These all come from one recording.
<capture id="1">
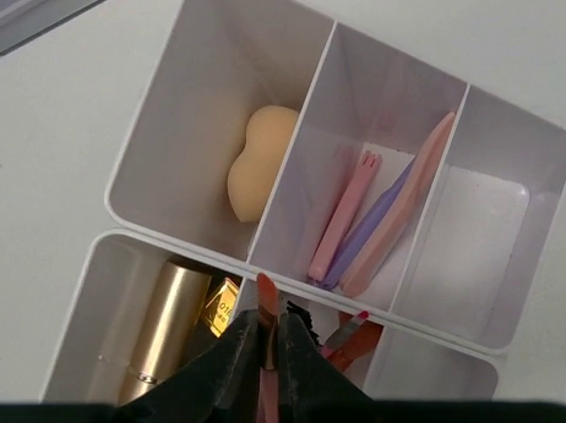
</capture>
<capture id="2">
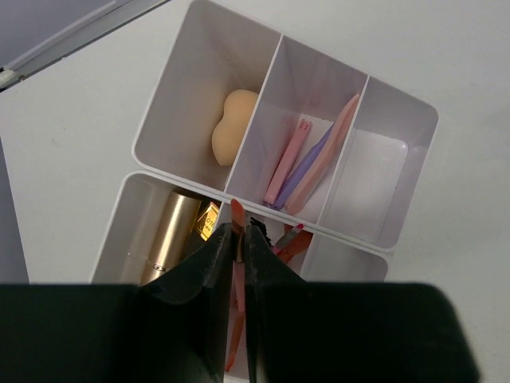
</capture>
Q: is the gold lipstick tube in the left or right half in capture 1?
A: Left
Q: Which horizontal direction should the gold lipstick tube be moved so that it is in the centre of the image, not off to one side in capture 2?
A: Right
